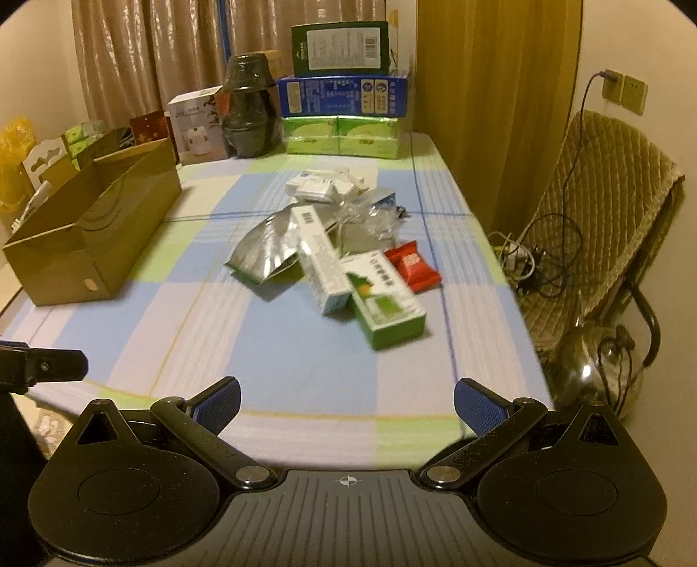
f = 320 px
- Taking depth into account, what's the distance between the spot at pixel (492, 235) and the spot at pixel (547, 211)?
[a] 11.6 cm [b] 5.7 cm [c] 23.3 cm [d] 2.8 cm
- [c] 23.3 cm
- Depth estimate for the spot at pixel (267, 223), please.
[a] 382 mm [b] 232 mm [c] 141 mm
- [a] 382 mm
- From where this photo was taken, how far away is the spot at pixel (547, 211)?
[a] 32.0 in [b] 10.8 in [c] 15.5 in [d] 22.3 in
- [a] 32.0 in
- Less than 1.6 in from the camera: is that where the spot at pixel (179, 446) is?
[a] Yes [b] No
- [b] No
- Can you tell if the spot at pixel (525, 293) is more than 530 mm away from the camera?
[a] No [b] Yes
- [b] Yes
